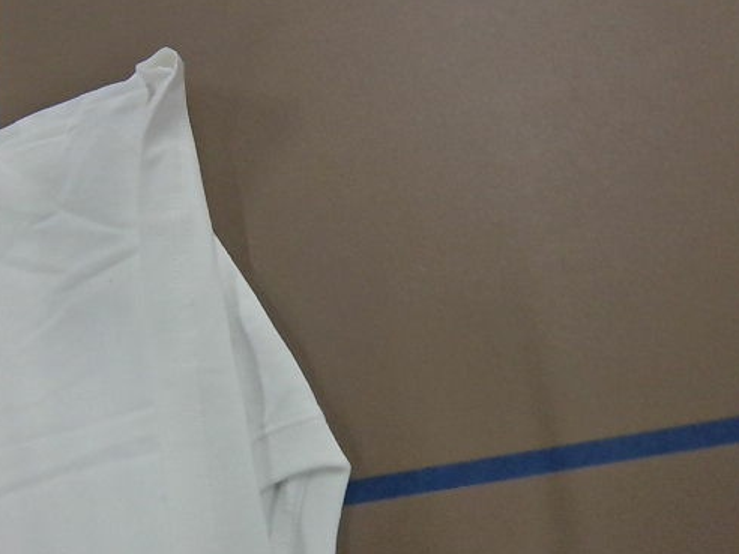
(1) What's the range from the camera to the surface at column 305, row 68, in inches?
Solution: 13.3 inches
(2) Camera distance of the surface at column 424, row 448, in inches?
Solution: 11.6 inches
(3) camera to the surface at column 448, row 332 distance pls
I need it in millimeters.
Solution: 303 millimeters
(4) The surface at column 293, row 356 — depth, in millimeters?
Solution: 307 millimeters
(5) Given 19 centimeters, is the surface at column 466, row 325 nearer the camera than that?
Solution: No
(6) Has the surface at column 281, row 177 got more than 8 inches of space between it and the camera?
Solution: Yes
